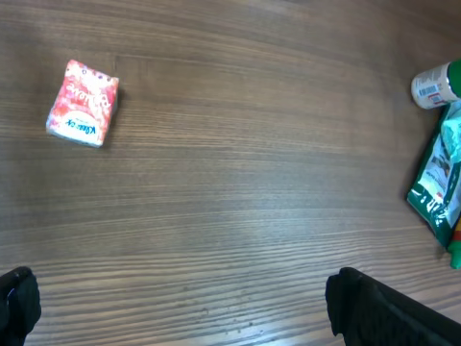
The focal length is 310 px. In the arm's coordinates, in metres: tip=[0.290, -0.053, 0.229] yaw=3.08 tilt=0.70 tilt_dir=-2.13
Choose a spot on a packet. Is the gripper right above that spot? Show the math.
Packet: at (85, 101)
Going straight down, the gripper lands at: (96, 237)
Gap right in the picture ≈ -0.021 m
Gap up in the picture ≈ 0.133 m
Picture right, in the arm's axes = (cos(yaw), sin(yaw)) = (cos(3.08), sin(3.08)) = (-0.998, 0.062)
Picture up, in the arm's axes = (-sin(yaw), cos(yaw)) = (-0.062, -0.998)
Move = gap right * picture right + gap up * picture up = -0.021 * (-0.998, 0.062) + 0.133 * (-0.062, -0.998) = (0.013, -0.134) m
Target = tip + move = (0.290, -0.053) + (0.013, -0.134) = (0.303, -0.187) m
Length of the move = sqrt(0.013^2 + (-0.134)^2) = 0.135 m
Lined up (within 0.02 m)? 0.135 >= 0.02, so no
